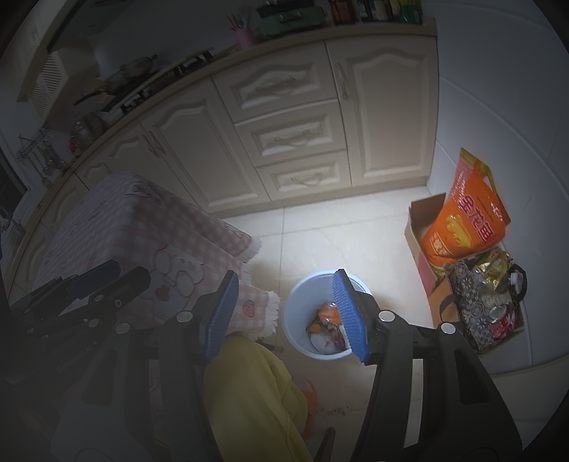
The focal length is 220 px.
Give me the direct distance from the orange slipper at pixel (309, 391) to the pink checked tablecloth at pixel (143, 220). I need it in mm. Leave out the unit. 707
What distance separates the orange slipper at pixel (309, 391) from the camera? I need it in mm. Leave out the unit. 563
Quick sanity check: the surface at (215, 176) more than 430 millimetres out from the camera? Yes.
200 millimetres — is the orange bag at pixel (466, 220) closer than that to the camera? No.
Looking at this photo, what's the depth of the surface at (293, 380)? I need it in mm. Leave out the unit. 608
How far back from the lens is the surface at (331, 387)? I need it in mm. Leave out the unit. 573
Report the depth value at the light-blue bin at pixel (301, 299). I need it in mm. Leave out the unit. 620
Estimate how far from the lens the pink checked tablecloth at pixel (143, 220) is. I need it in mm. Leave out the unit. 257
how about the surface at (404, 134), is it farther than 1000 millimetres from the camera No.
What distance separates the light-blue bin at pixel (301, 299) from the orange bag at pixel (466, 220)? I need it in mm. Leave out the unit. 567
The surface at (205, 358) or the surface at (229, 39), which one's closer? surface at (205, 358)
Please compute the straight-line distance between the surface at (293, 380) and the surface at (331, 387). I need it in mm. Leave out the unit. 130
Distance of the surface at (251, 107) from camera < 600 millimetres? No.
